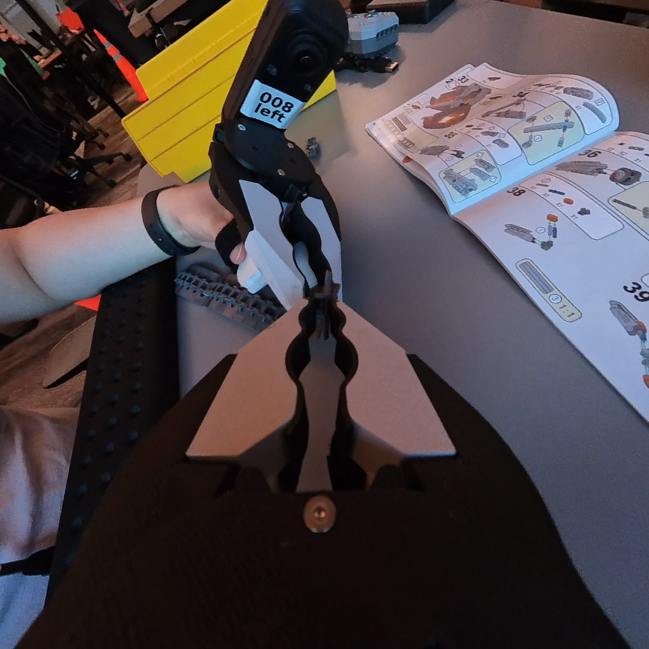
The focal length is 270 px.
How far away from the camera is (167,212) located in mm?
256

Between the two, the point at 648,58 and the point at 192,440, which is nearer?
the point at 192,440

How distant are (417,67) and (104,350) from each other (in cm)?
48.8

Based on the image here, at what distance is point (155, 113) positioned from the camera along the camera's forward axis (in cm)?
34.3

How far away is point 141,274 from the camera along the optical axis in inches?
12.25

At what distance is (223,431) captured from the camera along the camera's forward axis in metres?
0.069

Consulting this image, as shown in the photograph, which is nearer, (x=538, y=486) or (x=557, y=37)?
(x=538, y=486)

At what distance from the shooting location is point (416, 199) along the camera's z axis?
0.241 m

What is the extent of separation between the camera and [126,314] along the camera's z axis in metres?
0.287

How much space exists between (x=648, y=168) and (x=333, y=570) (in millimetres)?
278

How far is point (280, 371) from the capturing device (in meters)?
0.088

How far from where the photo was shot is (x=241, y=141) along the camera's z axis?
0.614 feet

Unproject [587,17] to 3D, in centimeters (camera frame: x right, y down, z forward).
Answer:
(25.6, -29.9, 26.5)

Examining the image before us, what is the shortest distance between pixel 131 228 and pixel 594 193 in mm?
381

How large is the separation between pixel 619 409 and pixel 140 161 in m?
3.614

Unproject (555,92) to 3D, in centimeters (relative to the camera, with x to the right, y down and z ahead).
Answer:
(17.6, -17.6, 20.7)

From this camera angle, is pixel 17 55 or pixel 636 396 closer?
pixel 636 396

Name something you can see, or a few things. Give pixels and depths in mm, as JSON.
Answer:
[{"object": "grey table", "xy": [421, 316], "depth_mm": 192}, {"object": "yellow bin", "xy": [196, 91], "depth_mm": 338}, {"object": "open instruction booklet", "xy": [544, 196], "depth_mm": 190}]
